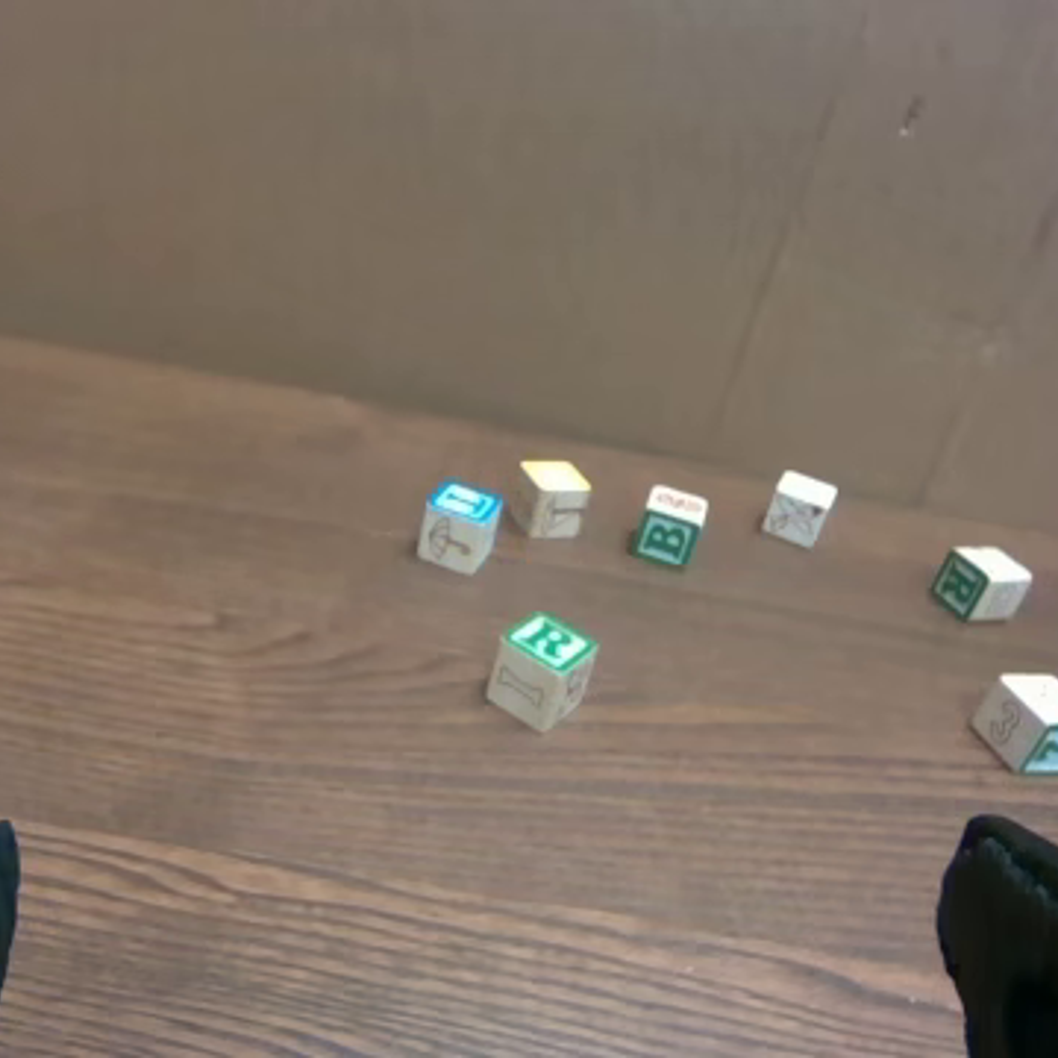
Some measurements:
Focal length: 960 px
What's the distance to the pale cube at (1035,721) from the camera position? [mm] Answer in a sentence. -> Relative to the camera, the pale cube at (1035,721) sits at a depth of 391 mm.
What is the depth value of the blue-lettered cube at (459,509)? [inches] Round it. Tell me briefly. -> The depth of the blue-lettered cube at (459,509) is 18 in.
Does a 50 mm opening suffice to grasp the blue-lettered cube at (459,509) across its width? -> yes
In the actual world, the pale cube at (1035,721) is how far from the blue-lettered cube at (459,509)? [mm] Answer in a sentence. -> The Euclidean distance from the pale cube at (1035,721) to the blue-lettered cube at (459,509) measures 259 mm.
